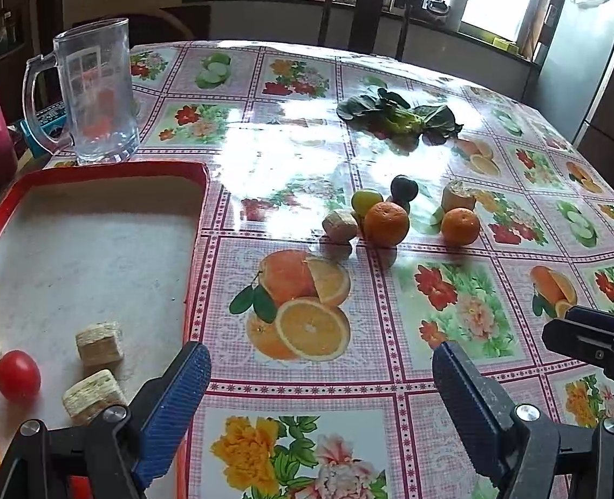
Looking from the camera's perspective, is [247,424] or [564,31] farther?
[564,31]

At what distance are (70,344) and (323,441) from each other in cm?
16.7

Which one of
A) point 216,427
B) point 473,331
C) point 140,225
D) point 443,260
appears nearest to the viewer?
point 216,427

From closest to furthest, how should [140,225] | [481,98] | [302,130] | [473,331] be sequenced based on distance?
1. [473,331]
2. [140,225]
3. [302,130]
4. [481,98]

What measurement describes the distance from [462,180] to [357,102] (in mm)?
178

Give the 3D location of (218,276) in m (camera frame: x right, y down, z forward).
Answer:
(-0.062, 0.018, 0.226)

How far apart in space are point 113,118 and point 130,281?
189 millimetres

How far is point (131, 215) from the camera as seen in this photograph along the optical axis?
0.823 feet

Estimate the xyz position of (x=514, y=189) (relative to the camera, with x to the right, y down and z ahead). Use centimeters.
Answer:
(27.5, -8.1, 37.5)

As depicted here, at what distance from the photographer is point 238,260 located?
23.8 cm

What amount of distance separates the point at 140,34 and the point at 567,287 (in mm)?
1861

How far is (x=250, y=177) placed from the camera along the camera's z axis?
0.310 metres

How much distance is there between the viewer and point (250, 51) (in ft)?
1.489

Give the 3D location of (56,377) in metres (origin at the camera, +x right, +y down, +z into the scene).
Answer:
(-0.156, 0.078, 0.151)

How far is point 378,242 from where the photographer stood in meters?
0.258

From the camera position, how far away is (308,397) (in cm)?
17.4

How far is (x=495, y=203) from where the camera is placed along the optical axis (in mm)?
342

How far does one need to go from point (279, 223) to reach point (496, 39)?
6.087ft

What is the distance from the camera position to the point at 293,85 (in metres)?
0.438

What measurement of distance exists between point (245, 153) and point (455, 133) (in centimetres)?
30.6

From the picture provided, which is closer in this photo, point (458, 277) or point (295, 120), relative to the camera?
point (458, 277)

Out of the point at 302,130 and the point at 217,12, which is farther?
the point at 217,12

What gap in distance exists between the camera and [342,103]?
428 mm
